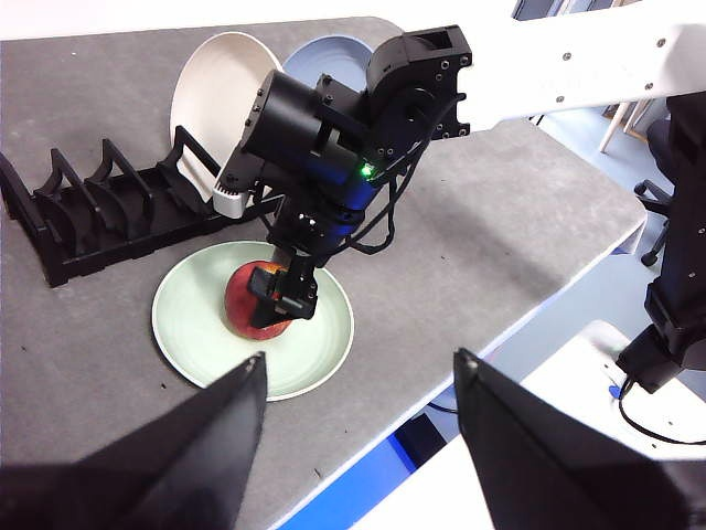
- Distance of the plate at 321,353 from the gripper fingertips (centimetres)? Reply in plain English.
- Around 39.0 cm, I'd say.
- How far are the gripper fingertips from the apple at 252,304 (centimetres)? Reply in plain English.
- I estimate 34.8 cm.
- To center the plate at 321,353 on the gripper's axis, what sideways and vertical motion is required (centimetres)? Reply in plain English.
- Shift 4.1 cm left and 19.4 cm down.
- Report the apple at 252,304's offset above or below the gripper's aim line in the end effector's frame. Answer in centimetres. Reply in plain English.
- It's 12.5 cm down.
